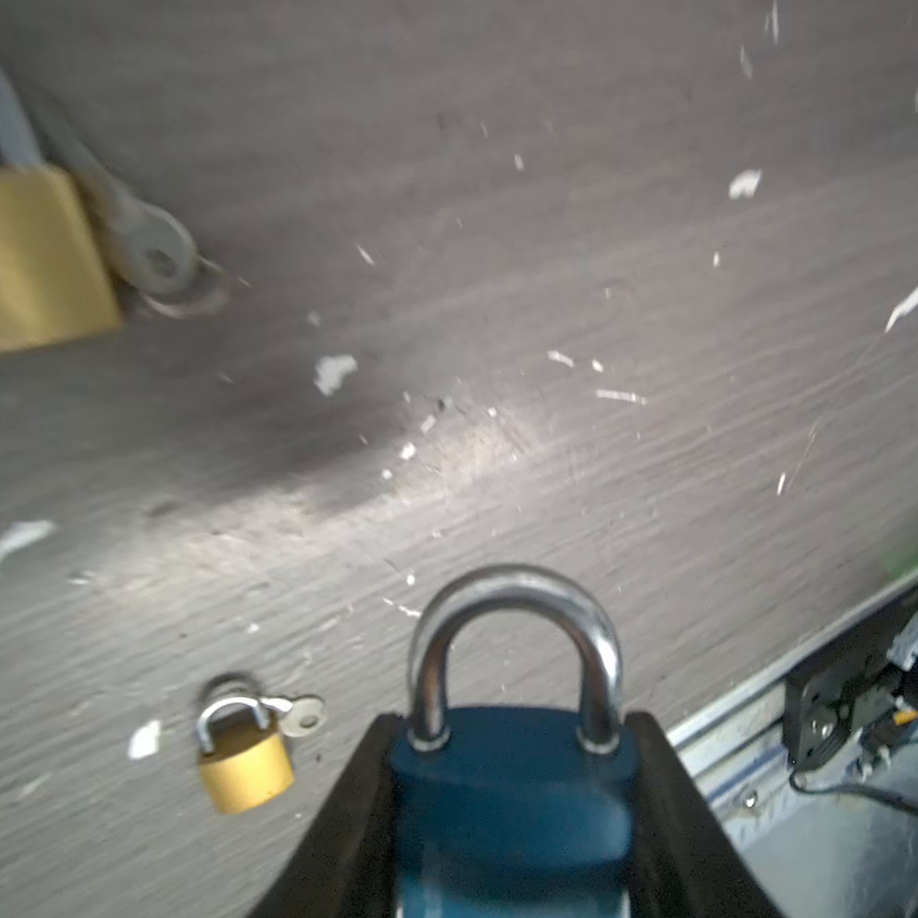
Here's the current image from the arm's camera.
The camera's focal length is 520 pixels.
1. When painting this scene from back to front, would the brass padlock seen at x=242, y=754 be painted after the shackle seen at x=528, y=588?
no
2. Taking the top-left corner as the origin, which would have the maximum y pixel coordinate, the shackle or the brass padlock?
the brass padlock
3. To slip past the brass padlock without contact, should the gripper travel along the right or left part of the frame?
right
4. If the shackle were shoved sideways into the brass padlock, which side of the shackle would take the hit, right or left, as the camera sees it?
left
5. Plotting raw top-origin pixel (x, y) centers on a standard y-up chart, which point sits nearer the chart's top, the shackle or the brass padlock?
the brass padlock
